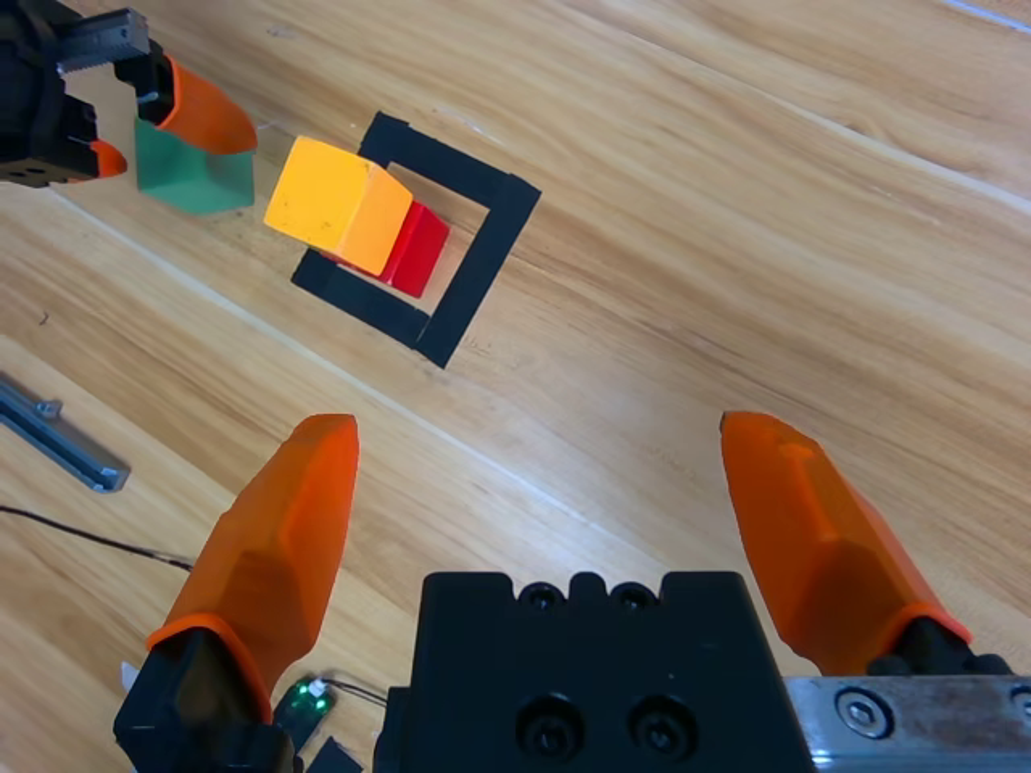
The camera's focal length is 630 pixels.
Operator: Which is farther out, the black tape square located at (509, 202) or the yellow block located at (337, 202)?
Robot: When the black tape square located at (509, 202) and the yellow block located at (337, 202) are compared by camera distance, the farther is the black tape square.
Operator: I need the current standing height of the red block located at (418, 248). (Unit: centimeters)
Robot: As it sits, the red block located at (418, 248) is 4.1cm tall.
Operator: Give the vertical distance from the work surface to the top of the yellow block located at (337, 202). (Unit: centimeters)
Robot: Measured up from the work surface, the highest point of the yellow block located at (337, 202) is at 7.9cm.
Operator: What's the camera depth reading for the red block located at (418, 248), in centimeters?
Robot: The camera is separated from the red block located at (418, 248) by 30.0cm.
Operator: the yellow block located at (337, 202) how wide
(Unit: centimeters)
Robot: The estimated width of the yellow block located at (337, 202) is 5.3cm.
